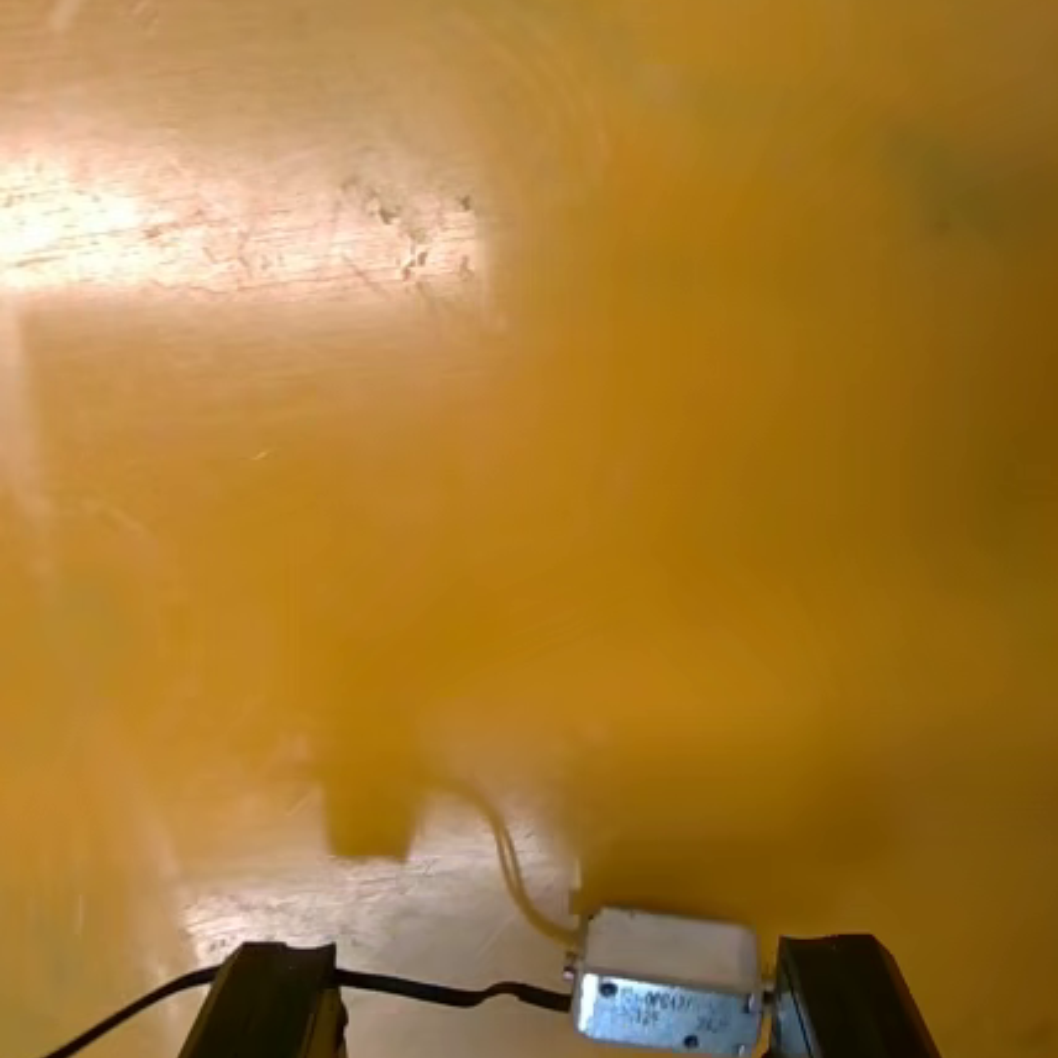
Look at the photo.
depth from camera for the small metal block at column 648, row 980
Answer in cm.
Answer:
Around 10.7 cm.
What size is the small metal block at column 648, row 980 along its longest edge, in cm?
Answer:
I'd put the small metal block at column 648, row 980 at 2.0 cm.
